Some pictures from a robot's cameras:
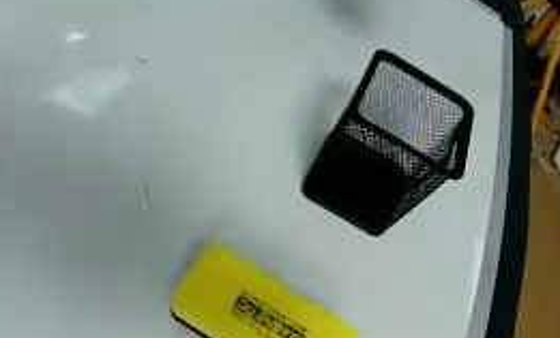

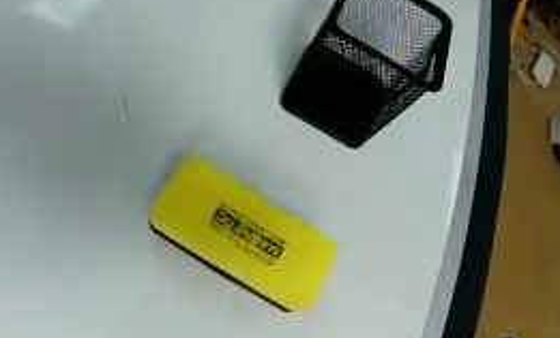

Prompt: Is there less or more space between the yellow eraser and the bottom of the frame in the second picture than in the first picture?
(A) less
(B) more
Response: B

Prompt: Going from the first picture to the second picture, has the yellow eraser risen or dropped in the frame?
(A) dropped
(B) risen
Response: B

